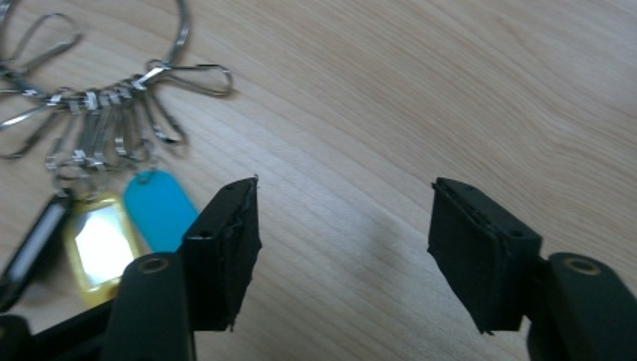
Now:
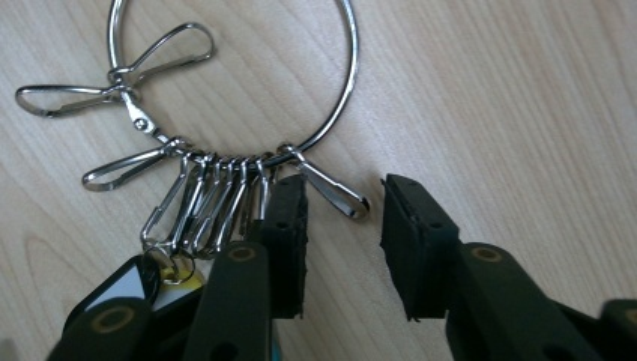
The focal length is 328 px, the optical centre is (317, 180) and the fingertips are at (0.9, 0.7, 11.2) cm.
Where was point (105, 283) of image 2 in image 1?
[33, 227]
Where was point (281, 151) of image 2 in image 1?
[149, 67]
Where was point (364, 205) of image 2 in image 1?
[227, 79]
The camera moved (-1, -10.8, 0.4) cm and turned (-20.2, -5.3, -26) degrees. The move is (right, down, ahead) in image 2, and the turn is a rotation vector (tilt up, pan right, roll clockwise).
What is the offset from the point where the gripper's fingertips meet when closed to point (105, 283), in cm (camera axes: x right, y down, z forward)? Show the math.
Same point in image 1: (33, 227)
Lens distortion: small
Corrected for the turn = (33, 227) rotated by (20.2, 5.3, 26) degrees = (96, -10)
Shift in y = -10 − 283 = -293 px
Pixels from centre = -10 − 180 = -190 px
Depth = (focal length × move down − pixels from centre × move ahead) ÷ shift = (328 × (-10.8) − (-190) × 0.4) ÷ (-293) = (-3542.4 − (-76)) ÷ (-293) = -3466.4 ÷ (-293) = 11.8 cm
Right of the camera = (x − centre x) × depth ÷ focal length = (105 − 317) × 11.8 ÷ 328 = -7.6 cm
Down from the camera = (y − centre y) × depth ÷ focal length = (283 − 180) × 11.8 ÷ 328 = 3.7 cm
From the fingertips = (right, down, depth) − fingertips = (-7.6, 3.7, 11.8) − (0.9, 0.7, 11.2) = (-8.5, 3.0, 0.6) cm
If I closed now, would that point be between the fingertips? no
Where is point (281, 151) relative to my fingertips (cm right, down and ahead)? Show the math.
Same point in image 1: (149, 67)
Lens distortion: small
Corrected for the turn = (149, 67) rotated by (20.2, 5.3, 26) degrees = (256, -152)
Shift in y = -152 − 151 = -303 px
Pixels from centre = -152 − 180 = -332 px
Depth = (focal length × move down − pixels from centre × move ahead) ÷ shift = (328 × (-10.8) − (-332) × 0.4) ÷ (-303) = (-3542.4 − (-132.8)) ÷ (-303) = -3409.6 ÷ (-303) = 11.3 cm
Right of the camera = (x − centre x) × depth ÷ focal length = (281 − 317) × 11.3 ÷ 328 = -1.2 cm
Down from the camera = (y − centre y) × depth ÷ focal length = (151 − 180) × 11.3 ÷ 328 = -1.0 cm
From the fingertips = (right, down, depth) − fingertips = (-1.2, -1.0, 11.3) − (0.9, 0.7, 11.2) = (-2.1, -1.7, 0.1) cm
If I closed now, would that point be between the fingertips? maybe
